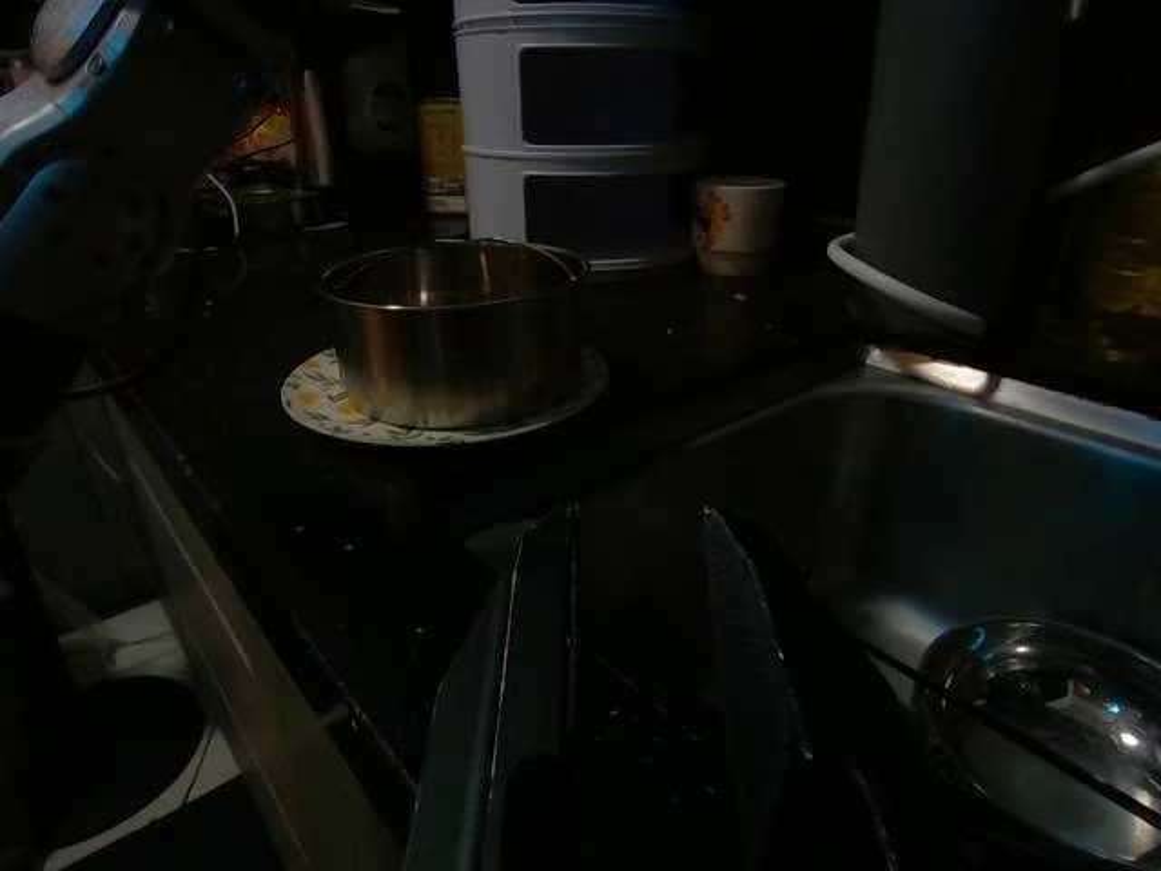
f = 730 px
Q: Taking the small shiny round steel bowl @ (1082, 694) as reference, does the cup lie to the right or left of it in the picture?
A: left
Q: in this photo, which way does the patterned plate @ (316, 400) have to slide to end up at the cup: right or left?
A: right
Q: To get the small shiny round steel bowl @ (1082, 694) to the cup, which way does it have to go in the frame: down or up?
A: up
